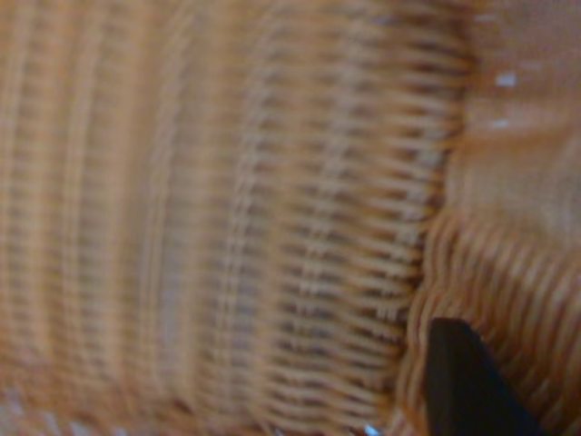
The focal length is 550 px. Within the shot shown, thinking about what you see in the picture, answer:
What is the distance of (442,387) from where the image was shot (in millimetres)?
108

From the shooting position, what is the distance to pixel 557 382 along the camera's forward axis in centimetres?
10.9

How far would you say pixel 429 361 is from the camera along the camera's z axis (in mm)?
125

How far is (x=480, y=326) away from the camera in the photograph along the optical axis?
119 millimetres

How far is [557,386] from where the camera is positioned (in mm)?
110

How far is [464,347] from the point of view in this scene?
10.9 cm

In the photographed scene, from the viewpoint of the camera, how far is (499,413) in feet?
0.289

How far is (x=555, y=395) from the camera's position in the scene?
0.112m

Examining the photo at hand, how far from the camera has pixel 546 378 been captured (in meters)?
0.109
